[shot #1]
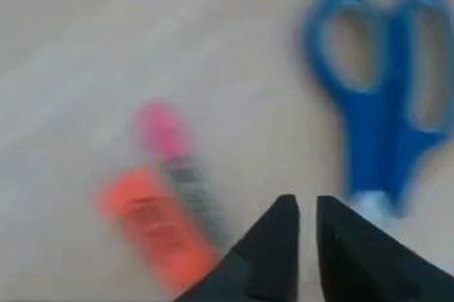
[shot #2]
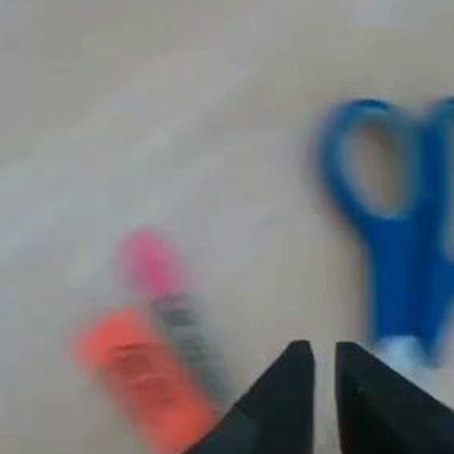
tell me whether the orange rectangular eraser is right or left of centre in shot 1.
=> left
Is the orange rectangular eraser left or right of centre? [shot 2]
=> left
